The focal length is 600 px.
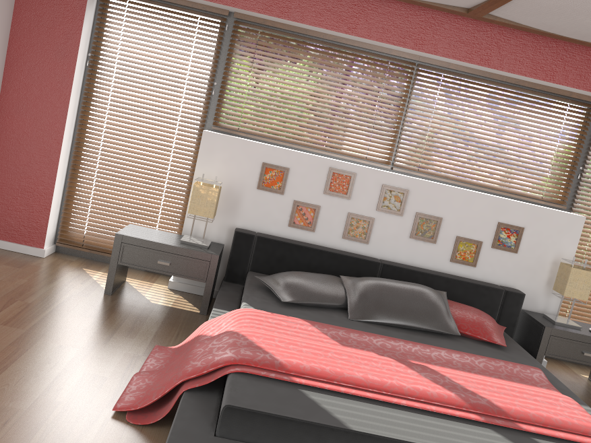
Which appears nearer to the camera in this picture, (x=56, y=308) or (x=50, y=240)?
(x=56, y=308)

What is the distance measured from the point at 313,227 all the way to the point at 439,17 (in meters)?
1.78

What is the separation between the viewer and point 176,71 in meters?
4.49

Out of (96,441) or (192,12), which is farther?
(192,12)

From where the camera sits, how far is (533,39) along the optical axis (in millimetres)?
4363

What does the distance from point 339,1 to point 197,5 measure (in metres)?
1.06

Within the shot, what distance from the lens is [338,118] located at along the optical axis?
4584 millimetres

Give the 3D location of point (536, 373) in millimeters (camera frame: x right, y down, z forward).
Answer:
(1309, 828, 3278)

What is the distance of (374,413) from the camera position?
2398 millimetres

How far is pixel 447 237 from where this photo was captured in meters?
4.47

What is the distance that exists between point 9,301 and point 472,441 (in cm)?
265

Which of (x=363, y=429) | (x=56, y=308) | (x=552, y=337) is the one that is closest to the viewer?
(x=363, y=429)

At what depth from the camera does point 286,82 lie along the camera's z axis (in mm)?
4526

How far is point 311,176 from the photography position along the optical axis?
14.3ft

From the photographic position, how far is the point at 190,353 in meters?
2.76

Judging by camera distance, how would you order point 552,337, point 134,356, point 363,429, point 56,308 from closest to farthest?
point 363,429
point 134,356
point 56,308
point 552,337

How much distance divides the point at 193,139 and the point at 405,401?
2806 mm

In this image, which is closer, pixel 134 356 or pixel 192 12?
pixel 134 356

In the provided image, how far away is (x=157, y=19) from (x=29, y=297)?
2203 millimetres

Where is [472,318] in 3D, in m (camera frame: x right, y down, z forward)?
(1.13, 0.62, 3.86)

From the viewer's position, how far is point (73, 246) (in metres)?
4.66

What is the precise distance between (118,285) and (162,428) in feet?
6.03

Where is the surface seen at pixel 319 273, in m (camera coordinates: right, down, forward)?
(0.16, 0.35, 3.97)
